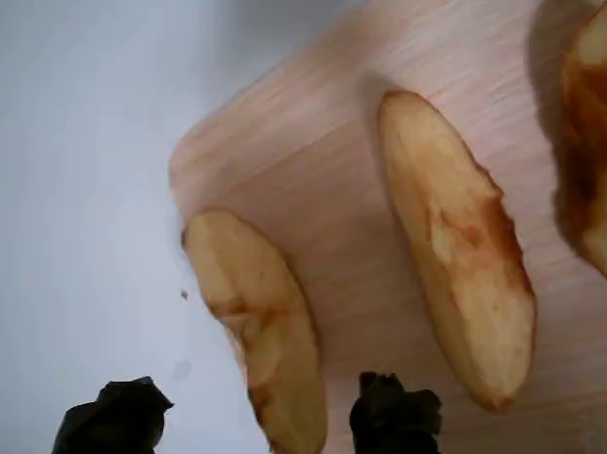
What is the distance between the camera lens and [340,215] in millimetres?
126

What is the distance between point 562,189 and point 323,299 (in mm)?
82

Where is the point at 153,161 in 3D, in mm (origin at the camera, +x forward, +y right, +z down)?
(160, -72, -31)

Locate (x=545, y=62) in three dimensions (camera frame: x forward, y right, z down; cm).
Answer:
(10.3, 6.8, -4.6)

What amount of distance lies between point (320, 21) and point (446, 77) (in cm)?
4.8

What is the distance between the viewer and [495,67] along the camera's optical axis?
0.108 meters

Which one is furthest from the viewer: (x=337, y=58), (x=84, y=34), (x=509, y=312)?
(x=84, y=34)

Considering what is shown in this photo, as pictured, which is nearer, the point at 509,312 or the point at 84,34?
the point at 509,312

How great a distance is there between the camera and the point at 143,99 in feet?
0.526

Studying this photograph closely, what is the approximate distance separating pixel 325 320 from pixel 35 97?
21.0cm

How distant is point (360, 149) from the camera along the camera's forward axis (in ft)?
0.400

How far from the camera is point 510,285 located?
0.304ft

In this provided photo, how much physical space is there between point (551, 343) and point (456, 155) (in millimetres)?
65

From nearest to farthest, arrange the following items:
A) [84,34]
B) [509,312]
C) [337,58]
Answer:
[509,312] < [337,58] < [84,34]

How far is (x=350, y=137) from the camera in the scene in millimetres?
124

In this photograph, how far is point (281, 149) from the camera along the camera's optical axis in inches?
5.26

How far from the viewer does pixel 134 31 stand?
0.161 m

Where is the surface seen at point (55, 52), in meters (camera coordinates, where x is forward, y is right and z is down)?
(0.184, -0.138, -0.097)

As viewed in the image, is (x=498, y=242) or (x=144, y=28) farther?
(x=144, y=28)

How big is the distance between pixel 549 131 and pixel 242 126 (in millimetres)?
102

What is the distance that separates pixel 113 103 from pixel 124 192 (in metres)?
0.044

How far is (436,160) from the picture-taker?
0.095 meters
